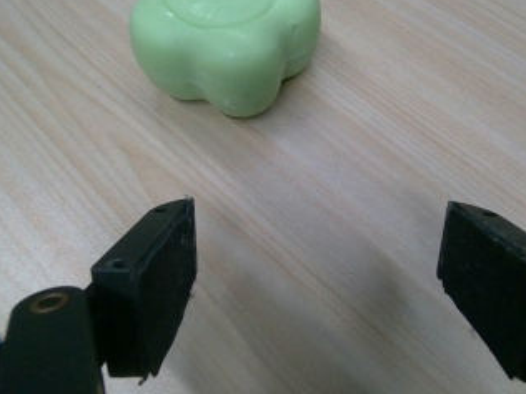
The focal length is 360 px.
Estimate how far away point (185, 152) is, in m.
0.14
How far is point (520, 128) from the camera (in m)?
0.14
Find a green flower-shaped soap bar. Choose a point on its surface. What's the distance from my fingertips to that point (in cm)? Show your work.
Where the fingertips would meet: pixel (310, 222), depth ≈ 11.2 cm
Green flower-shaped soap bar: pixel (220, 45), depth ≈ 11.0 cm
Forward = object depth - fingertip depth = 11.0 - 11.2 = -0.2 cm
Right of the fingertips ≈ -2.8 cm
Down from the fingertips ≈ -5.4 cm
Straight-line distance = √(forward² + right² + down²) = √((-0.2)² + (-2.8)² + (-5.4)²) = 6.1 cm
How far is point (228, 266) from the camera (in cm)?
12.2
